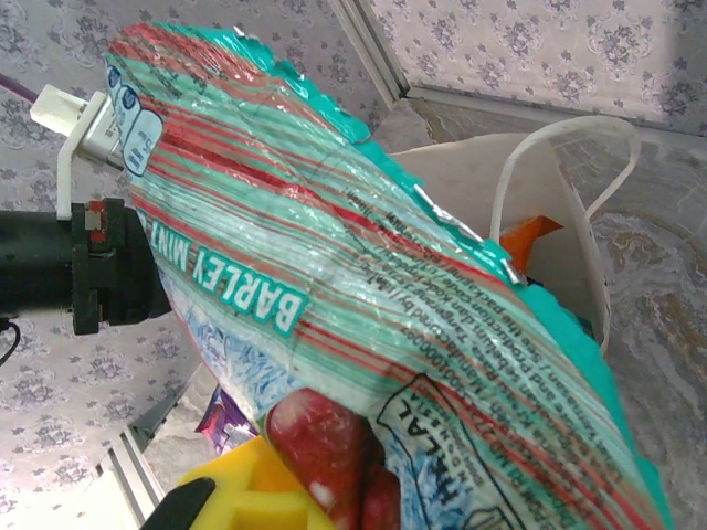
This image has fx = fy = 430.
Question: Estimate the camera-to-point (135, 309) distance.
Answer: 23.0 centimeters

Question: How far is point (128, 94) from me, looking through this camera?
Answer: 8.4 centimeters

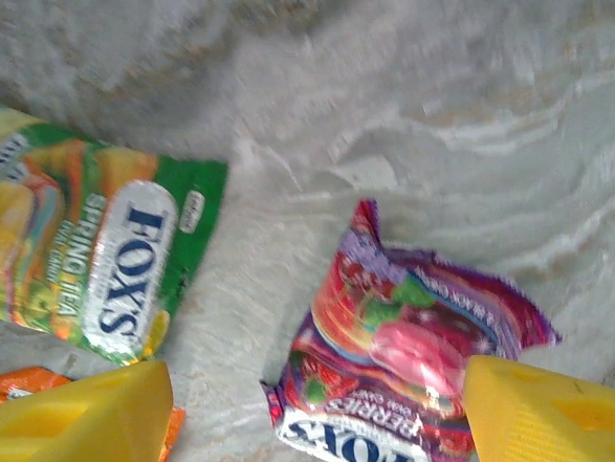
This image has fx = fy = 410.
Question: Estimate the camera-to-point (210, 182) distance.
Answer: 23.0 centimeters

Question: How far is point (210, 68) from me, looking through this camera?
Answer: 23.1 centimeters

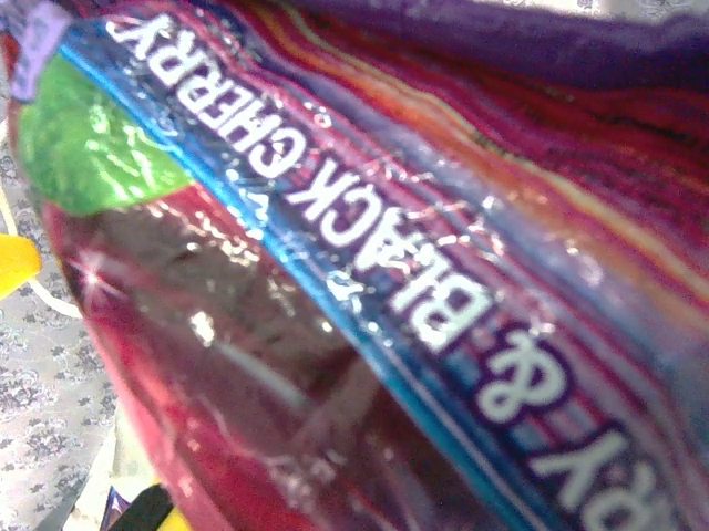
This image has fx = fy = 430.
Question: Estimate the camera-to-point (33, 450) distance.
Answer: 53.1 centimeters

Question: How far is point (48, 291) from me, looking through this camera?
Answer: 49.6 centimeters

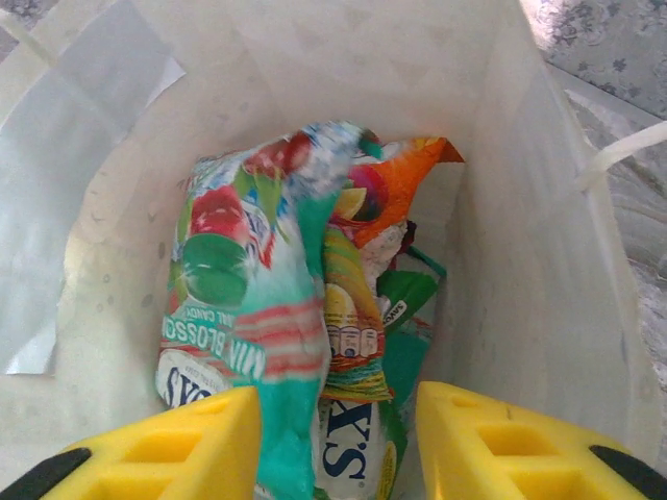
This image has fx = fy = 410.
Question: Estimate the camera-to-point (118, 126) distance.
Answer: 17.1 centimeters

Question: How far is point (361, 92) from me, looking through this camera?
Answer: 19.9 centimeters

